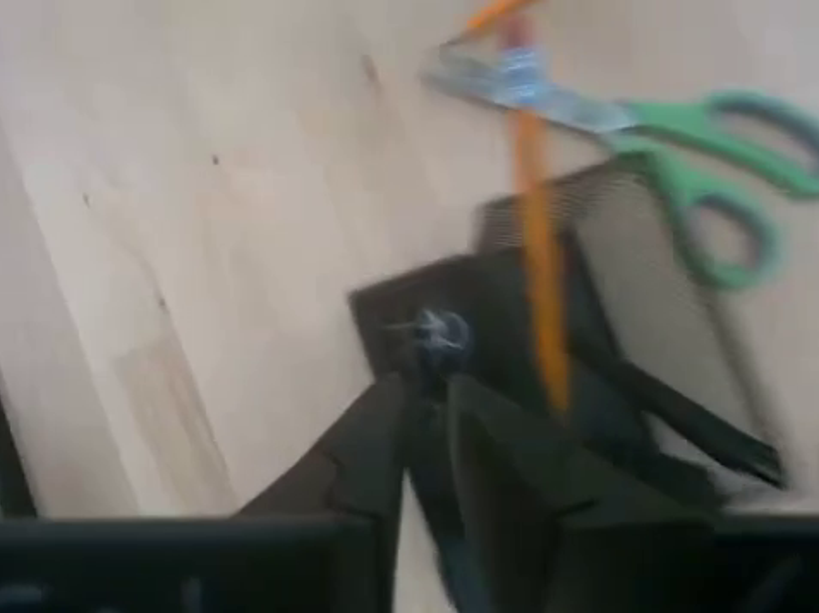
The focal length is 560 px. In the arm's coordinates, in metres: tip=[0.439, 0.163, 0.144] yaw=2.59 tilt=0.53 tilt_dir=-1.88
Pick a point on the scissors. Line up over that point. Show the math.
Scissors: at (630, 126)
Where the gripper would land: (453, 399)
Gap right in the picture ≈ 0.084 m
Gap up in the picture ≈ 0.125 m
Picture right, in the arm's axes = (cos(yaw), sin(yaw)) = (cos(2.59), sin(2.59)) = (-0.852, 0.524)
Picture up, in the arm's axes = (-sin(yaw), cos(yaw)) = (-0.524, -0.852)
Move = gap right × picture right + gap up × picture up = 0.084 × (-0.852, 0.524) + 0.125 × (-0.524, -0.852) = (-0.137, -0.062) m
New position = tip + move = (0.439, 0.163) + (-0.137, -0.062) = (0.302, 0.101) m
Length of the move = √((-0.137)² + (-0.062)²) = 0.150 m
Lined up to begin with (within 0.02 m)? 0.150 ≥ 0.02, so no
